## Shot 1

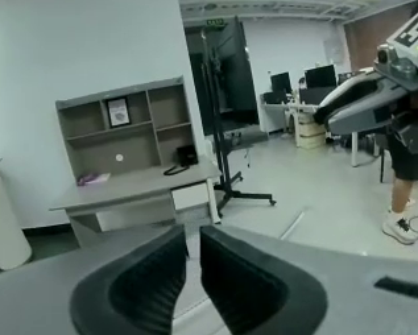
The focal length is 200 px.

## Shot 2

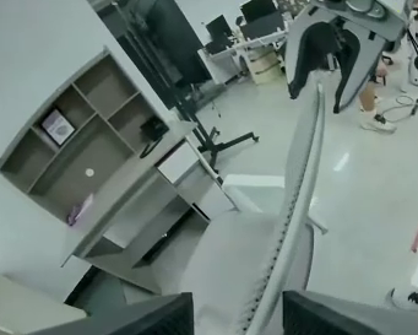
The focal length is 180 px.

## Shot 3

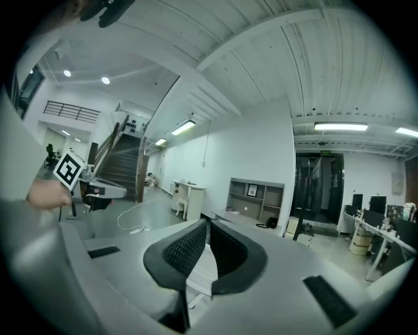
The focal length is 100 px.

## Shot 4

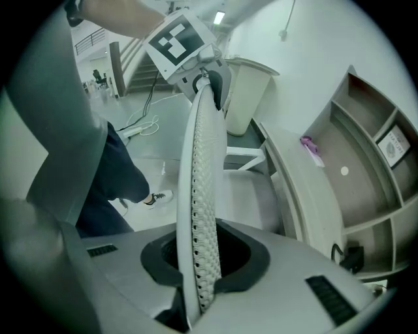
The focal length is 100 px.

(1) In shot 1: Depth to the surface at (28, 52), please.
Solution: 0.95 metres.
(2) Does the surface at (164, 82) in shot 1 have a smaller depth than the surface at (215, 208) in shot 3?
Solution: Yes.
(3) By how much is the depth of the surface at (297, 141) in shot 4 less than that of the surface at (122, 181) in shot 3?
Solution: 1.86 metres.
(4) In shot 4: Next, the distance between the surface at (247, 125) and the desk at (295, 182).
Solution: 0.95 metres.
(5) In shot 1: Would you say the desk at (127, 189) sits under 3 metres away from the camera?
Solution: Yes.
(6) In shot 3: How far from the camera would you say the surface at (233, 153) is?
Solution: 1.93 metres.
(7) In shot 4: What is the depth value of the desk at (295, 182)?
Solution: 0.30 metres.
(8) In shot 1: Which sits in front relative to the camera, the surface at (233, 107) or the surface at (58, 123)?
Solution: The surface at (58, 123).
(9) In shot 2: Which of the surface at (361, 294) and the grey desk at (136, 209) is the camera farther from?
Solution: The grey desk at (136, 209).
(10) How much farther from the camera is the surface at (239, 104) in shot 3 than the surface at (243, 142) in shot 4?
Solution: 0.75 metres.
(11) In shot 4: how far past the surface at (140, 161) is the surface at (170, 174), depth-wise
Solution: 0.20 metres.
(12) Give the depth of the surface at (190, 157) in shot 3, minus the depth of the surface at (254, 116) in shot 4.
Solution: 1.85 metres.
